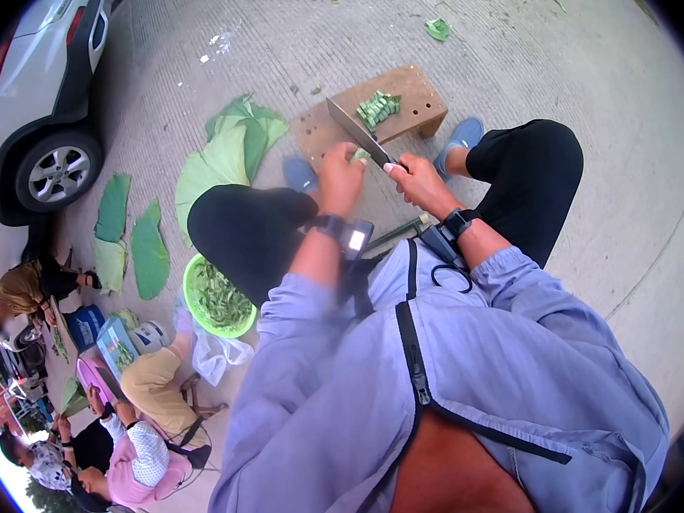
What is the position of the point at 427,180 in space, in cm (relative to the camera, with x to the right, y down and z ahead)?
(14.0, -12.6, 40.8)

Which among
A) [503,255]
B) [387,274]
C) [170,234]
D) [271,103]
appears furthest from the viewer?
[170,234]

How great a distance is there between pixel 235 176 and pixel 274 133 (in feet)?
0.64

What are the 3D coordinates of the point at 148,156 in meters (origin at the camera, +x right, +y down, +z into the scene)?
(-0.873, -0.463, 0.891)

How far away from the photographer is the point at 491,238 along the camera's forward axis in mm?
364

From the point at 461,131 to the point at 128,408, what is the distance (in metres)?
1.52

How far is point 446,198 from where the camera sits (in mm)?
407

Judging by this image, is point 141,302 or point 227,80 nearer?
point 227,80

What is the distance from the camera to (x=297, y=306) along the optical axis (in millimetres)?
349

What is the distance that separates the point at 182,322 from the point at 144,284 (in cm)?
30.0

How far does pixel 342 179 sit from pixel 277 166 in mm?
508

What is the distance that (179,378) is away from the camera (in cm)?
103.4

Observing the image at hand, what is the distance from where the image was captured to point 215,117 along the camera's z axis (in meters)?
0.83

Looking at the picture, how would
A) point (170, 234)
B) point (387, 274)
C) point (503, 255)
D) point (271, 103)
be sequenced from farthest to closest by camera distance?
point (170, 234), point (271, 103), point (387, 274), point (503, 255)

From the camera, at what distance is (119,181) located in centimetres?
94.5

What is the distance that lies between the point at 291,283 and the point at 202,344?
30.74 inches

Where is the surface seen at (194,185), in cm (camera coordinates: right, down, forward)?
(-57.0, -28.0, 88.2)

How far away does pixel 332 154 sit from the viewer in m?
0.42

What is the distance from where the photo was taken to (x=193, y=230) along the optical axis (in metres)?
0.40

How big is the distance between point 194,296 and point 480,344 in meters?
0.99

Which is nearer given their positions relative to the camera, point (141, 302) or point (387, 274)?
point (387, 274)

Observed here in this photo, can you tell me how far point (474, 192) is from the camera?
29.69 inches

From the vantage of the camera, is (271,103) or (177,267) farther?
(177,267)
